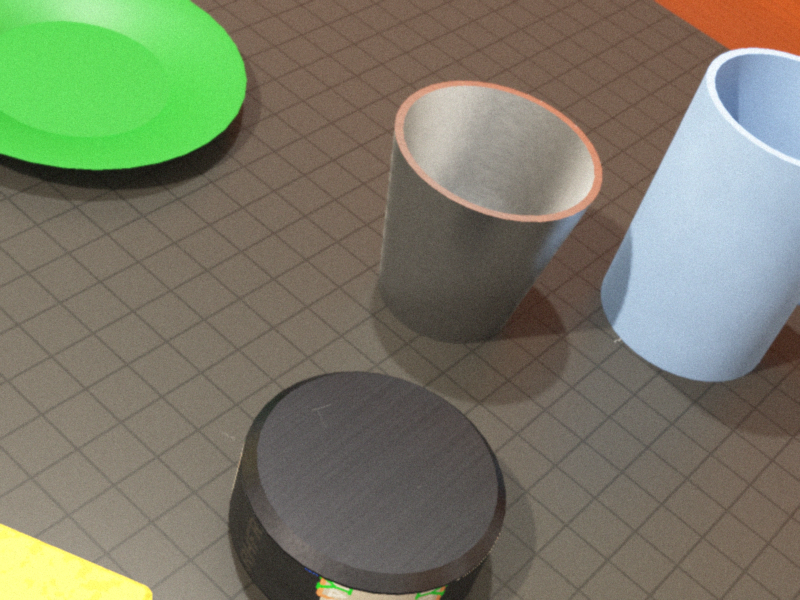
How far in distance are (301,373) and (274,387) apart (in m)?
0.013

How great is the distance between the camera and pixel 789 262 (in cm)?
47.1

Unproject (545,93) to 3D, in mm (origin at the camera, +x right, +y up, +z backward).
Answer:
(72, 101, -633)

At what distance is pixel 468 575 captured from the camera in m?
0.390

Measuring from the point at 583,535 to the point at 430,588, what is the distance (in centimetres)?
8.7

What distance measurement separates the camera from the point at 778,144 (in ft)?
1.688

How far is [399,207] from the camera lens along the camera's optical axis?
1.517 feet

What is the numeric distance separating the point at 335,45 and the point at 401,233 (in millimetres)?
182

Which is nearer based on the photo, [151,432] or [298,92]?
[151,432]

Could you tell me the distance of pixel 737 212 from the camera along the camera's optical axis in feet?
1.508

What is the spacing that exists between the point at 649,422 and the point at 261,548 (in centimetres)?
17.6

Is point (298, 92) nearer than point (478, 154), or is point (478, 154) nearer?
point (478, 154)

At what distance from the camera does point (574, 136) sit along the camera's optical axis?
48.2 cm

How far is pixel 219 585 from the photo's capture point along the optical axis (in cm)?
39.9

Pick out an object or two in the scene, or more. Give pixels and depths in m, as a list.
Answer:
- can [364,493]: 0.393 m

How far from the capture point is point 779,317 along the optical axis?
1.637 feet

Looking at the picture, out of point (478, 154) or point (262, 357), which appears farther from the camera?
point (478, 154)

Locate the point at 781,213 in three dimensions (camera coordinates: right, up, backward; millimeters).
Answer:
(134, 30, -454)
